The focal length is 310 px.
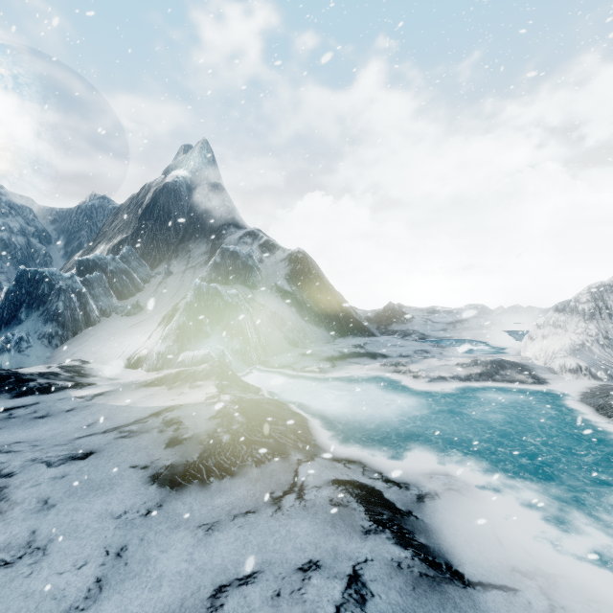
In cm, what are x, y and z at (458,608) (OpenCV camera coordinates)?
(184, 365, 371)

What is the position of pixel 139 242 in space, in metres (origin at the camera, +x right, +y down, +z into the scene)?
(-21.56, -8.22, 39.53)

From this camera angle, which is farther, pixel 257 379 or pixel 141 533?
pixel 257 379

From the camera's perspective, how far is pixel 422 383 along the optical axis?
14.5m

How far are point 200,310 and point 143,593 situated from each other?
64.2ft

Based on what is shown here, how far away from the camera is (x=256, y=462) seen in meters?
7.05

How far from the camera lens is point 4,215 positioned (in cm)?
6084

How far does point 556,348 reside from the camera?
55.2 ft

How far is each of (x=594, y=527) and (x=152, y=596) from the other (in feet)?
23.8

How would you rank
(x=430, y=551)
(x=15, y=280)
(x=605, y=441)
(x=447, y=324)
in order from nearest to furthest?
(x=430, y=551) < (x=605, y=441) < (x=15, y=280) < (x=447, y=324)

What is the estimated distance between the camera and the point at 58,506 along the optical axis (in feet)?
18.5

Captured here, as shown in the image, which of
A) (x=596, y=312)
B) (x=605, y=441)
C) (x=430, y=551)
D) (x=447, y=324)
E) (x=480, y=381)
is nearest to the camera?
(x=430, y=551)

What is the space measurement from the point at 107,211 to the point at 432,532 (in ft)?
272

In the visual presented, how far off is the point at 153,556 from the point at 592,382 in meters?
17.6

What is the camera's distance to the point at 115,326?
83.1ft

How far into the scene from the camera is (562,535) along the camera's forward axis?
205 inches

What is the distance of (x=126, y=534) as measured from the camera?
4984 mm

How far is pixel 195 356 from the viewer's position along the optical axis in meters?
17.5

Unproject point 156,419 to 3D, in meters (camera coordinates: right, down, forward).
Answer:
(-4.51, 3.39, 9.22)

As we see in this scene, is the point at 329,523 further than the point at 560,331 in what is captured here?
No

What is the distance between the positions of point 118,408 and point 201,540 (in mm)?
8338

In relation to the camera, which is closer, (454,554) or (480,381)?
(454,554)

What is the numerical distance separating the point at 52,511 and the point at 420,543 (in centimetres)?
633
